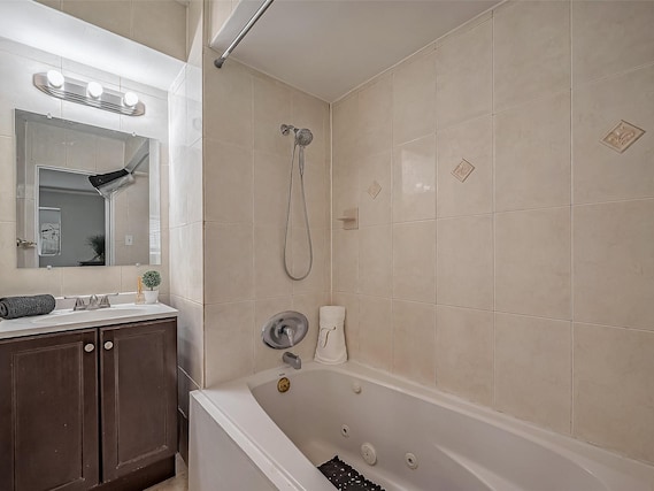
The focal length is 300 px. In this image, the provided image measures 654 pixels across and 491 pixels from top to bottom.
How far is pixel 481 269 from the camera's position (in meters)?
1.26

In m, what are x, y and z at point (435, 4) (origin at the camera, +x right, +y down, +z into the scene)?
(0.43, -0.97, 1.21)

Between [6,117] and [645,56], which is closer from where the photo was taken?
[645,56]

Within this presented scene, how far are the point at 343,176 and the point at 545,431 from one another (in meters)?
1.54

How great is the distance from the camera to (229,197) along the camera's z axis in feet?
5.13

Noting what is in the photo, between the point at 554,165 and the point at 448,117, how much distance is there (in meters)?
0.49

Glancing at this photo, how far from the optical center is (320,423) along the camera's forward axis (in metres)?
1.66

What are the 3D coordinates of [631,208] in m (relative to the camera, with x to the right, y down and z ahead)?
(0.94, -0.11, 0.92)

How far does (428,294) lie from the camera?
56.9 inches

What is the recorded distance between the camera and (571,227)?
1.03 m

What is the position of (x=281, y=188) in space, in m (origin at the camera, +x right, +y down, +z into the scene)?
(-0.26, -0.33, 1.77)

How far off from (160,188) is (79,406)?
1.22m

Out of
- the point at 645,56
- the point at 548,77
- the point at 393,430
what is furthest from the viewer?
the point at 393,430

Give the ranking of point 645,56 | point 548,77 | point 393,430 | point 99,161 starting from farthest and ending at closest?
point 99,161, point 393,430, point 548,77, point 645,56

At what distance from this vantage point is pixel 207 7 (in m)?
1.49

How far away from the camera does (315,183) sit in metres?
1.93

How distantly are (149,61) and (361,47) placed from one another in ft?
3.73

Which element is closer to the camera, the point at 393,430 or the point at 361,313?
the point at 393,430

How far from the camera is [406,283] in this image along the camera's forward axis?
1.54 m

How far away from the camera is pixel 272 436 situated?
1073 mm

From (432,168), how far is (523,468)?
1.22 m

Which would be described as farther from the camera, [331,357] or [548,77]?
[331,357]

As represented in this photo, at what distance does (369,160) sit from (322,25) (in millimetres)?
678
